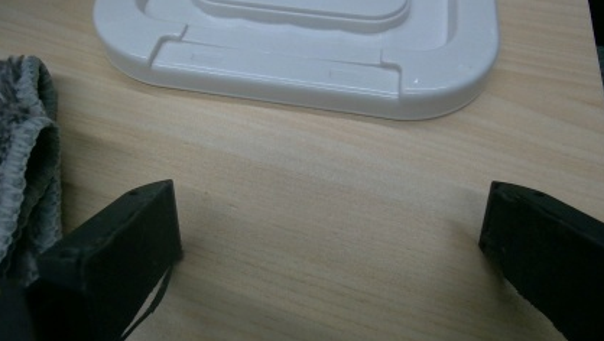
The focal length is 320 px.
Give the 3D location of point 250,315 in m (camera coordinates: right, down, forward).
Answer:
(-0.014, 0.041, 0.088)

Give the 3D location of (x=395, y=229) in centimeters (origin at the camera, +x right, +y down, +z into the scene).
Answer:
(2.9, 1.8, 9.9)

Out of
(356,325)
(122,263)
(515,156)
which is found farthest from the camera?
(515,156)

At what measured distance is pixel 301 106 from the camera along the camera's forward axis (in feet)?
0.396

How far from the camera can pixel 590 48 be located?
0.439ft

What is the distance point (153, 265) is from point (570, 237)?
0.283ft

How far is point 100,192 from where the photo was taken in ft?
0.345

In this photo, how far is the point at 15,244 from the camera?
0.081m

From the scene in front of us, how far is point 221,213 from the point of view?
0.102 m

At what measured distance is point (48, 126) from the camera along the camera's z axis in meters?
0.089

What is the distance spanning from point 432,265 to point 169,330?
0.255 feet

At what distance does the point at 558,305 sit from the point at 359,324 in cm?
4.6

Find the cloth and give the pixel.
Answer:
[25, 158]

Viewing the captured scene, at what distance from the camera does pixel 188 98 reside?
0.123m

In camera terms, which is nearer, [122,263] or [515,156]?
[122,263]

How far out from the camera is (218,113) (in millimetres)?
120

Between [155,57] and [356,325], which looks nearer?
[356,325]

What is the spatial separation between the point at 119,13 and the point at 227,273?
0.371 feet
